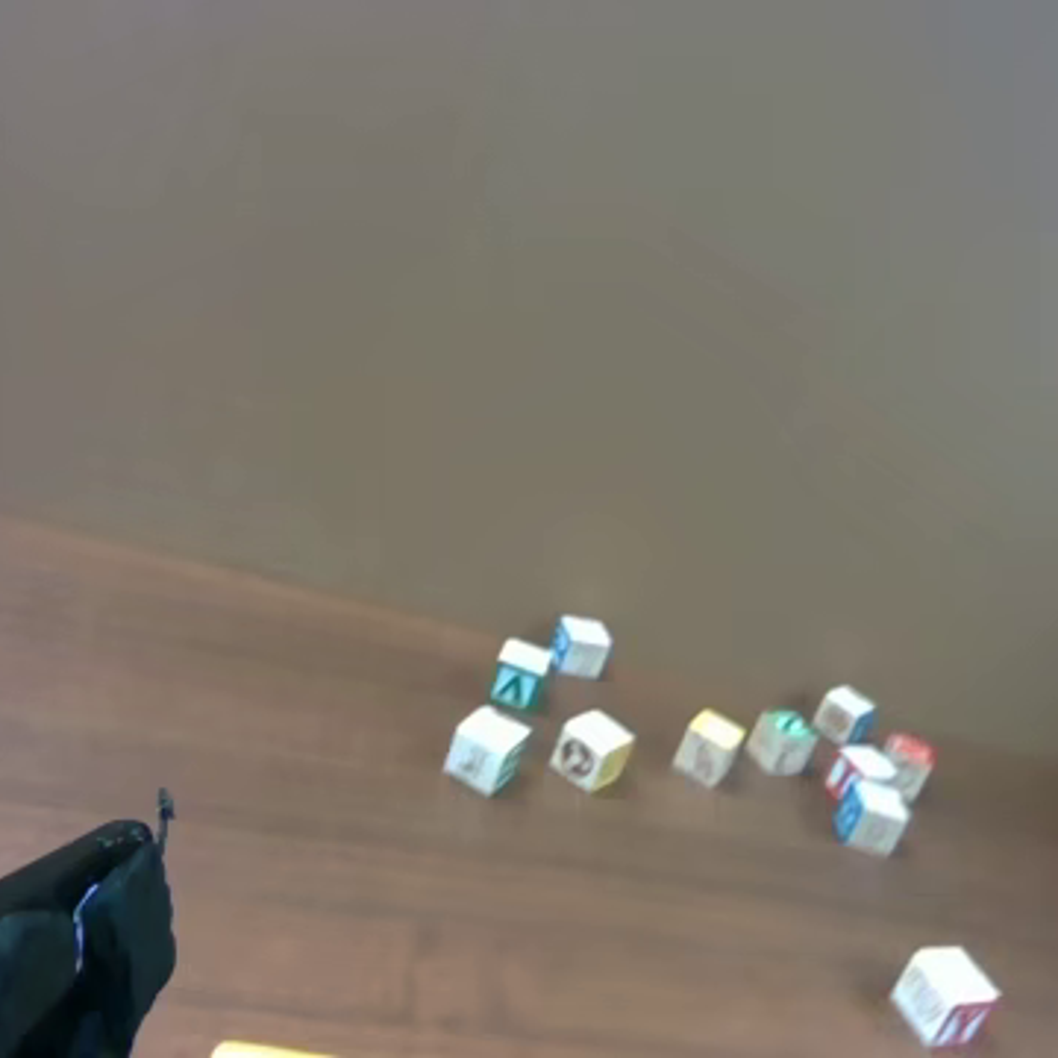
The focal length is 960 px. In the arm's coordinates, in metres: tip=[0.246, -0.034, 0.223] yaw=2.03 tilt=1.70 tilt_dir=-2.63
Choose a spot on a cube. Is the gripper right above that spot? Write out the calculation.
Cube: pixel (595, 739)
Going straight down, the gripper lands: below the picture
Gap right in the picture ≈ 0.053 m
Gap up in the picture ≈ 0.388 m
Picture right, in the arm's axes = (cos(yaw), sin(yaw)) = (cos(2.03), sin(2.03)) = (-0.443, 0.896)
Picture up, in the arm's axes = (-sin(yaw), cos(yaw)) = (-0.896, -0.443)
Move = gap right × picture right + gap up × picture up = 0.053 × (-0.443, 0.896) + 0.388 × (-0.896, -0.443) = (-0.371, -0.124) m
Target = tip + move = (0.246, -0.034) + (-0.371, -0.124) = (-0.125, -0.158) m
Distance to move = √((-0.371)² + (-0.124)²) = 0.391 m
Lined up (within 0.02 m)? 0.391 ≥ 0.02, so no
